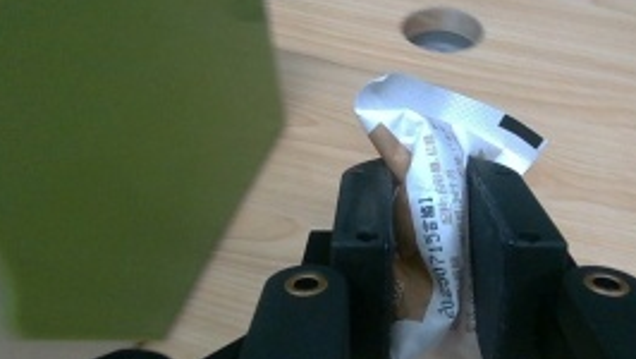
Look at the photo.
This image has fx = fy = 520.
Q: How far does the camera sit from pixel (634, 61)? No need to be exact. Answer in a sentence.
A: In this image, the depth of pixel (634, 61) is roughly 11 inches.
Q: What's the distance to the white-and-brown sachet at (441, 171) from the camera position? No need to be exact. Tell me briefly.
A: The depth of the white-and-brown sachet at (441, 171) is 4 inches.
Q: am i right that pixel (295, 108) is further from camera than pixel (104, 245)
Answer yes or no.
A: Yes.
Q: What's the z-distance of pixel (111, 17) from the camera? No need to be exact. Tell me briefly.
A: The photo places pixel (111, 17) at a depth of 5 inches.
Q: Pixel (570, 321) is less than 4.4 inches from camera, true? Answer yes or no.
A: Yes.
Q: What depth would a depth sensor at the camera report for pixel (120, 137)? No need to be exact. Tell me briefly.
A: The distance from the camera to pixel (120, 137) is 6 inches.
